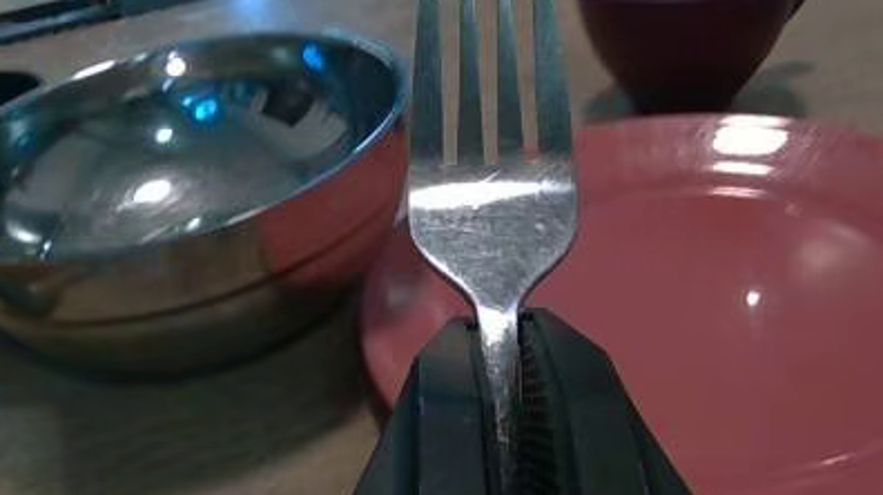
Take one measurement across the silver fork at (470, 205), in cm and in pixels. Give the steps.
Physical size ~ 2.3 cm
Opposite edges: (409, 205), (576, 205)
Size in the image = 576 - 409 = 167 px
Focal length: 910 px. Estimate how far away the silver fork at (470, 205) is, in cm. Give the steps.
Distance = focal length * physical size / size in the image = 910 * 2.3 / 167 = 12.5 cm
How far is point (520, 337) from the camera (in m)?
0.10
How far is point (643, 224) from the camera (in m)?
0.30
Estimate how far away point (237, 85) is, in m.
0.35
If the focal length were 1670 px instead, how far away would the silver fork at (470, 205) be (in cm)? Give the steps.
Distance = focal length * physical size / size in the image = 1670 * 2.3 / 167 = 23.0 cm
